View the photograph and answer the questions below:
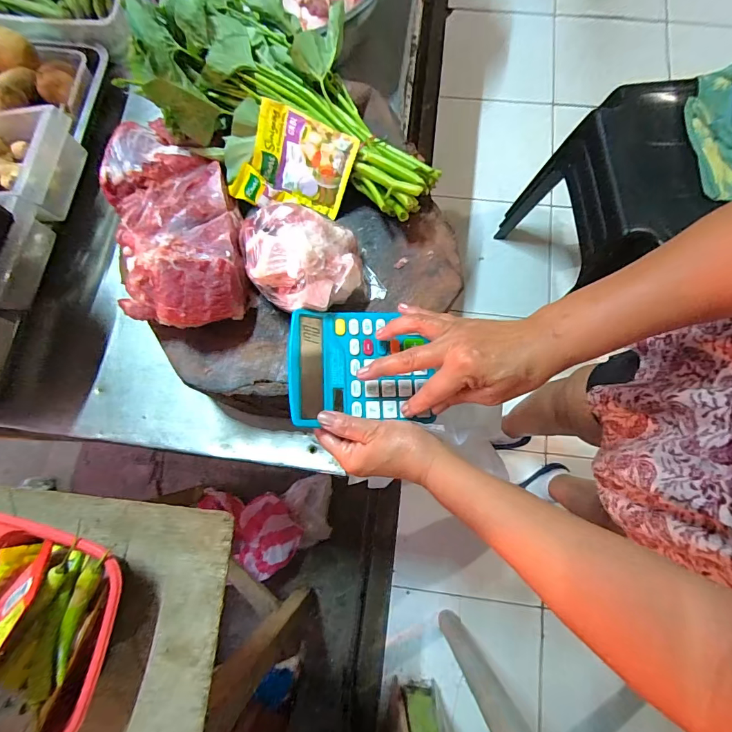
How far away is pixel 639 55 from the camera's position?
147.2cm

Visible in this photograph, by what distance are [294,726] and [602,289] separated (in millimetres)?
1027

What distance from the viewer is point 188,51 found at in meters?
0.409

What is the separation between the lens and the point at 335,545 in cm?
117.0

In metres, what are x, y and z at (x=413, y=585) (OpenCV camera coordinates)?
(0.127, 0.580, 1.070)

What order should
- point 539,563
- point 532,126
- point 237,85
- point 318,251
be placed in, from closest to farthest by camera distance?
point 539,563, point 318,251, point 237,85, point 532,126

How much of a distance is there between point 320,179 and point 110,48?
1.611ft

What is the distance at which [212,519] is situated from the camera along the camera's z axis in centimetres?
35.2

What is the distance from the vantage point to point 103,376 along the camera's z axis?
55.3cm

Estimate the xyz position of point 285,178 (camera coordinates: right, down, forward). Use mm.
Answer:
(-94, -219, 475)

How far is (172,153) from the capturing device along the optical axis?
45.0cm

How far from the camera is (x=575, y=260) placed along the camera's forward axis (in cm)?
125.1

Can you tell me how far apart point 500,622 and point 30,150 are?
1292mm

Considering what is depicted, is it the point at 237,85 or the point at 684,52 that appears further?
the point at 684,52

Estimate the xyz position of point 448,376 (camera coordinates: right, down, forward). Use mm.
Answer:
(71, 9, 347)

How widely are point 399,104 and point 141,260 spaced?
0.487 m

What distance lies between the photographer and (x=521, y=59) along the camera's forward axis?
4.646 feet

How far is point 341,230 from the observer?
0.431 metres

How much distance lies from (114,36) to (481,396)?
0.763 metres

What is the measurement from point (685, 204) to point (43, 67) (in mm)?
1042

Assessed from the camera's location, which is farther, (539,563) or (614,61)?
(614,61)

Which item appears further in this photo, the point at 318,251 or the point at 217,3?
the point at 217,3

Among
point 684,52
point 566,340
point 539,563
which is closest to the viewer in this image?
point 539,563
